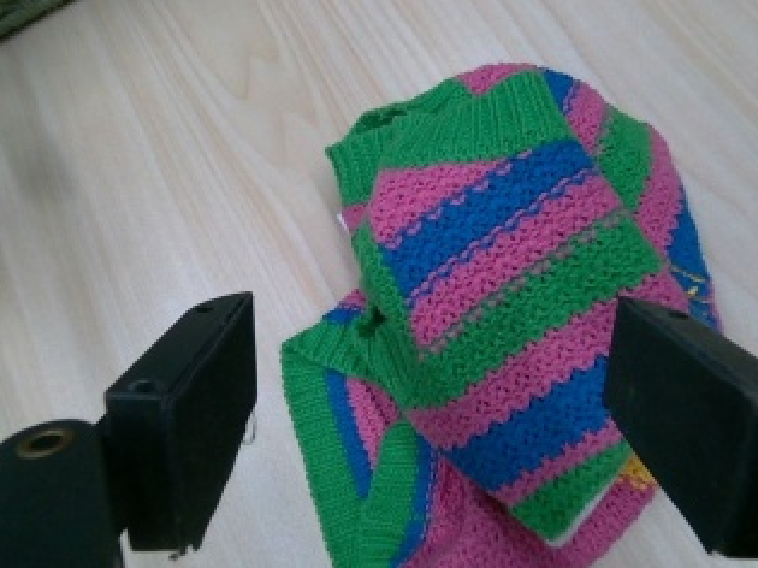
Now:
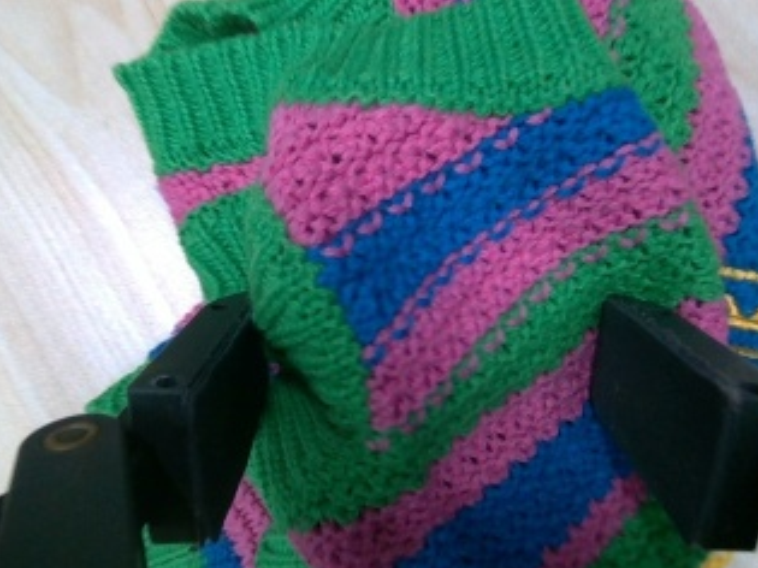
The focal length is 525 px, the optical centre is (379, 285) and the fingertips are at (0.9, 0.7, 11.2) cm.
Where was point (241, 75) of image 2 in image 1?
[383, 148]
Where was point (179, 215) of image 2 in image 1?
[351, 232]
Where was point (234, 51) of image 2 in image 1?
[380, 135]
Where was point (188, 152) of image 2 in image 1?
[359, 193]
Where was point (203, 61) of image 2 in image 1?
[366, 141]
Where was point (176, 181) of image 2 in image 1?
[352, 210]
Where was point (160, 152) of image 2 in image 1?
[345, 193]
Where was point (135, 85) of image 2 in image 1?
[335, 157]
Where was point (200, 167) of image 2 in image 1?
[365, 201]
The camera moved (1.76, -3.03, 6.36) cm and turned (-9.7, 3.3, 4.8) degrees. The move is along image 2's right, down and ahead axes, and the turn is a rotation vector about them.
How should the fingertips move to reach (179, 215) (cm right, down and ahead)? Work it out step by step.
Match in image 1: (351, 232)
Lens distortion: small
Corrected for the turn = (351, 232) rotated by (9.7, -3.3, -4.8) degrees = (311, 143)
Shift in x = 311 - 179 = 132 px
Pixels from centre = 311 - 379 = -68 px
Depth = (focal length * move right - pixels from centre * move ahead) / shift = (525 * 1.76 - (-68) * 6.36) / 132 = (924 - (-432.48)) / 132 = 1356.48 / 132 = 10.3 cm
Right of the camera = (x - centre x) * depth / focal length = (179 - 379) * 10.3 / 525 = -3.9 cm
Down from the camera = (y - centre y) * depth / focal length = (215 - 285) * 10.3 / 525 = -1.4 cm
Offset = (right, down, depth) - fingertips = (-3.9, -1.4, 10.3) - (0.9, 0.7, 11.2) = (-4.8, -2.1, -0.9) cm
Between the fingers? no
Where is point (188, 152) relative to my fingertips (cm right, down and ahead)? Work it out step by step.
Match in image 1: (359, 193)
Lens distortion: small
Corrected for the turn = (359, 193) rotated by (9.7, -3.3, -4.8) degrees = (315, 101)
Shift in x = 315 - 188 = 127 px
Pixels from centre = 315 - 379 = -64 px
Depth = (focal length * move right - pixels from centre * move ahead) / shift = (525 * 1.76 - (-64) * 6.36) / 127 = (924 - (-407.04)) / 127 = 1331.04 / 127 = 10.5 cm
Right of the camera = (x - centre x) * depth / focal length = (188 - 379) * 10.5 / 525 = -3.8 cm
Down from the camera = (y - centre y) * depth / focal length = (152 - 285) * 10.5 / 525 = -2.7 cm
Offset = (right, down, depth) - fingertips = (-3.8, -2.7, 10.5) - (0.9, 0.7, 11.2) = (-4.7, -3.4, -0.7) cm
Between the fingers? no
